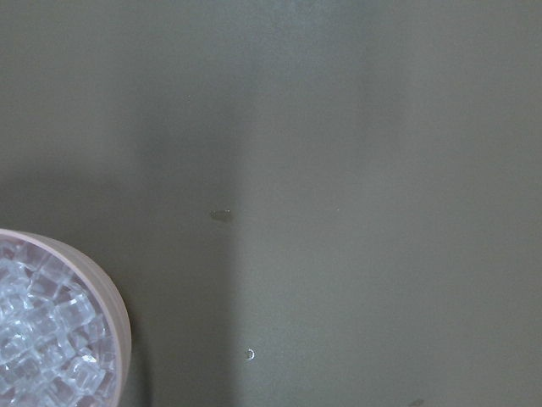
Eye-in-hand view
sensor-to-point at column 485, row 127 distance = 36.3 cm
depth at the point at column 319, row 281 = 37.2 cm
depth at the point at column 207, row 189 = 37.1 cm
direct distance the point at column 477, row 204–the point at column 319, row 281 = 16.3 cm
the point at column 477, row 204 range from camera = 36.5 cm
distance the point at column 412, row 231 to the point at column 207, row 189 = 19.7 cm
